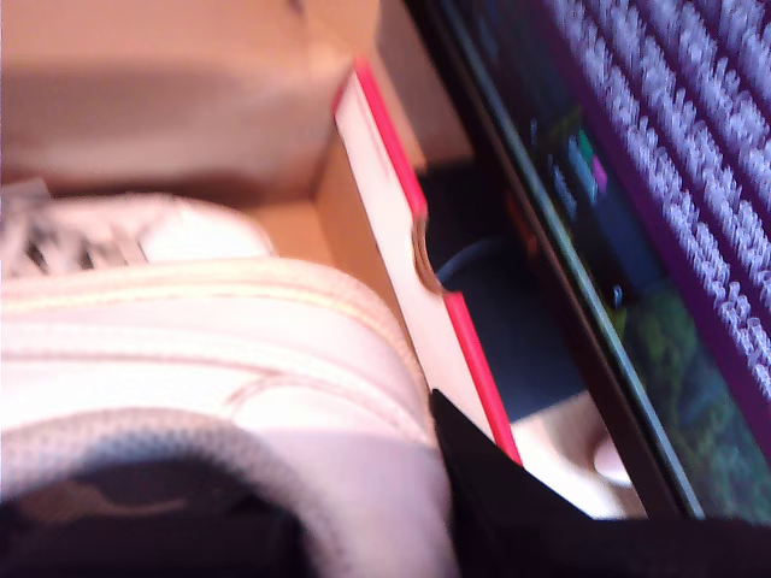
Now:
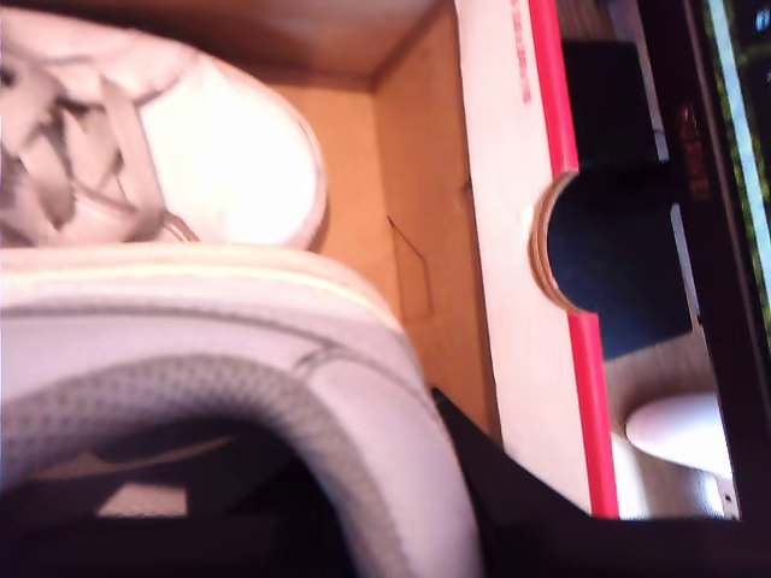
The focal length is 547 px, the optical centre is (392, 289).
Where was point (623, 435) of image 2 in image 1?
[593, 469]
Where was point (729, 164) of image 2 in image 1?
[544, 222]
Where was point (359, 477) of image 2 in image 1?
moved
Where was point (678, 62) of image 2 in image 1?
[497, 162]
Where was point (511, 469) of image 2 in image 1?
on the gripper
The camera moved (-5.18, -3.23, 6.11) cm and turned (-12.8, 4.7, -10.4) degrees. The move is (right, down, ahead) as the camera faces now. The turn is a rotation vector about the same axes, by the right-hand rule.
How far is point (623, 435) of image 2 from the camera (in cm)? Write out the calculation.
Match in image 1: (593, 469)
Lens distortion: small
Without the rotation = (593, 469) rotated by (12.8, -4.7, 10.4) degrees = (513, 365)
Disparity in x = 513 - 623 = -110 px
Pixels from centre = 513 - 392 = 121 px
Depth = (focal length × move right - pixels from centre × move ahead) / disparity = (547 × (-5.18) - 121 × 6.11) / (-110) = (-2833.46 - 739.31) / (-110) = -3572.77 / (-110) = 32.5 cm
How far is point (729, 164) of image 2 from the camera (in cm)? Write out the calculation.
Match in image 1: (544, 222)
Lens distortion: small
Without the rotation = (544, 222) rotated by (12.8, -4.7, 10.4) degrees = (524, 122)
Disparity in x = 524 - 729 = -205 px
Pixels from centre = 524 - 392 = 132 px
Depth = (focal length × move right - pixels from centre × move ahead) / disparity = (547 × (-5.18) - 132 × 6.11) / (-205) = (-2833.46 - 806.52) / (-205) = -3639.98 / (-205) = 17.8 cm
